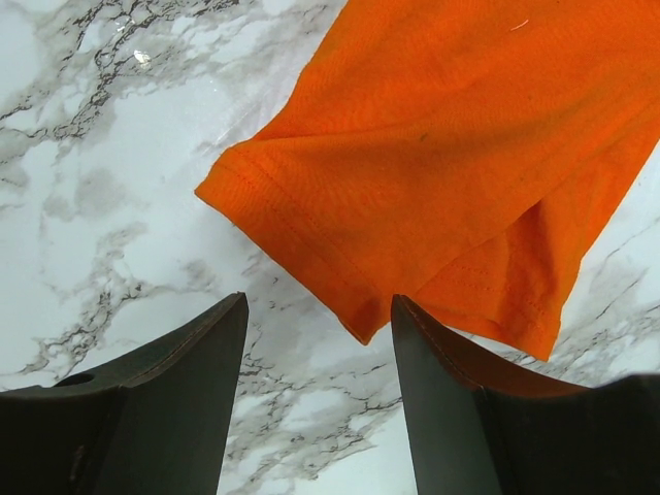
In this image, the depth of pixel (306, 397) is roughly 9 inches.
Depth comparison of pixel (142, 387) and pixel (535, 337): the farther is pixel (535, 337).
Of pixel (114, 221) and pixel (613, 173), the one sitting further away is pixel (114, 221).
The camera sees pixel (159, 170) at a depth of 8 inches.
